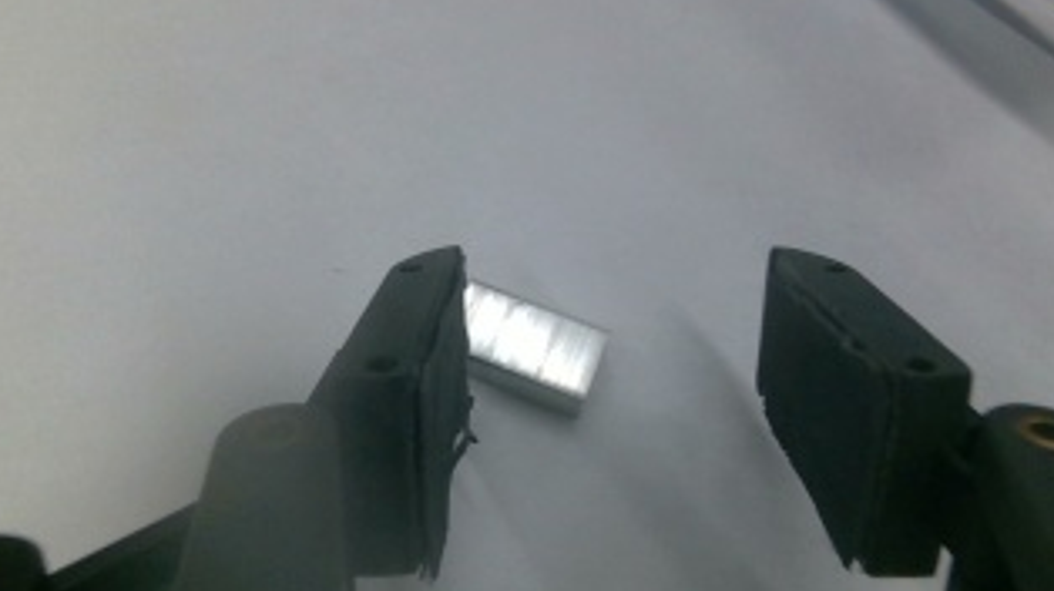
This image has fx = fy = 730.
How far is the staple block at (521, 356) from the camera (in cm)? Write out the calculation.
Actual span ≈ 1.4 cm
Edge pixels: (508, 391), (540, 307)
Span in the image = sqrt((540 - 508)^2 + (391 - 307)^2) = 90 px
Depth = focal length * actual span / span in the image = 730 * 1.4 / 90 = 11.4 cm
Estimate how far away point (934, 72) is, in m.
0.156
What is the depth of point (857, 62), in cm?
15.7
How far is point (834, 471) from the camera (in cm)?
7.7
